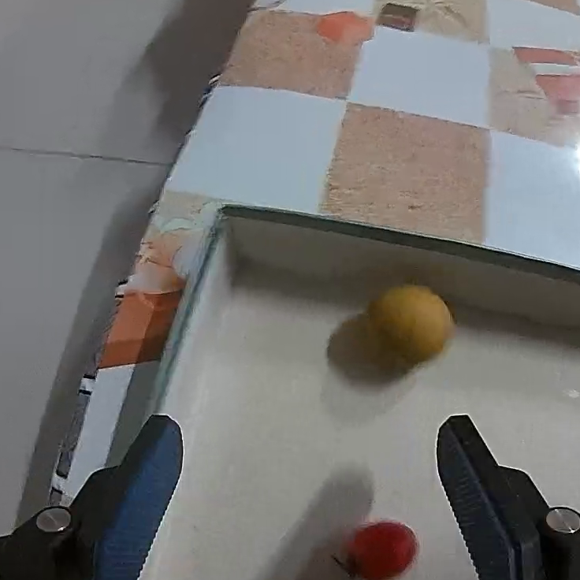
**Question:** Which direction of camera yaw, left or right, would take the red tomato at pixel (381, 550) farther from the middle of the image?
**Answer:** left

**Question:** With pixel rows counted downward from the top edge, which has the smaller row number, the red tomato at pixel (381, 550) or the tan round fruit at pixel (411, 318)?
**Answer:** the tan round fruit

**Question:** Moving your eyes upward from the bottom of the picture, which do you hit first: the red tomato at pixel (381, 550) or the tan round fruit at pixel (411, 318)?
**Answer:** the red tomato

